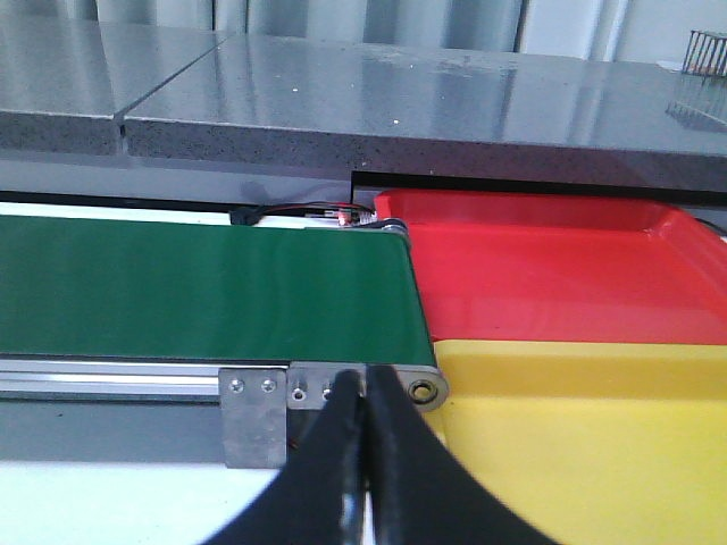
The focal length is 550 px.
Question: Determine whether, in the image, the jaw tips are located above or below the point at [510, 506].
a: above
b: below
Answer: a

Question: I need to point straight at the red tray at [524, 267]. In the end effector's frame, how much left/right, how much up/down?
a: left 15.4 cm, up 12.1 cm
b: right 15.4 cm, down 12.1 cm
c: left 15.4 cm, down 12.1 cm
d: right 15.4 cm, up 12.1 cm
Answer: b

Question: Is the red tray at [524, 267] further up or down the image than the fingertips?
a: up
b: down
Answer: a

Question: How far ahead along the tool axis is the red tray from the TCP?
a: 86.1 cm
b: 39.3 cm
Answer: b

